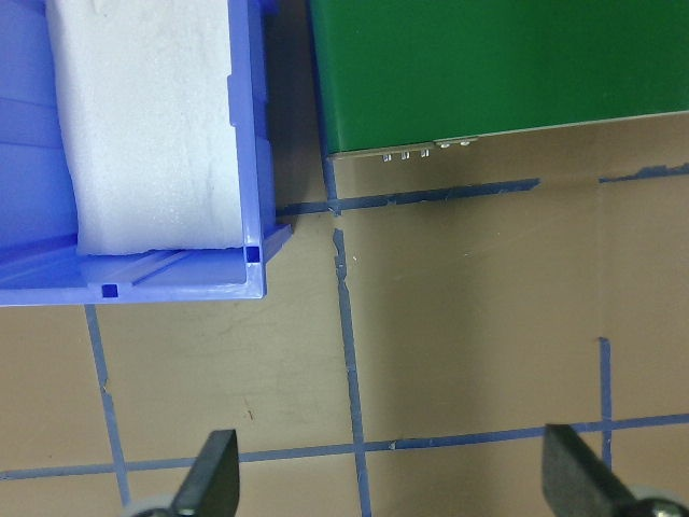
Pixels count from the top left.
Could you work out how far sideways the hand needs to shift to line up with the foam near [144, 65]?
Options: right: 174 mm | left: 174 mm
left: 174 mm
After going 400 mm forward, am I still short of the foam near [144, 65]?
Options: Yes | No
No
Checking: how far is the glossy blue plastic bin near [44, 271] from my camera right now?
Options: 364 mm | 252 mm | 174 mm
364 mm
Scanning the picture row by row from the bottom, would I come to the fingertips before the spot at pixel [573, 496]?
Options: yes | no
no
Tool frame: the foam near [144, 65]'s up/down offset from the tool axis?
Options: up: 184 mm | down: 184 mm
up: 184 mm
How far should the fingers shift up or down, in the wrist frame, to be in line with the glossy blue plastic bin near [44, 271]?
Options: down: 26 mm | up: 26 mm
up: 26 mm
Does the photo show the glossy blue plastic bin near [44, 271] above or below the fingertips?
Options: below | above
above
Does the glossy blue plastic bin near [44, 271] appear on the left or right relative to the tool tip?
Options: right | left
left
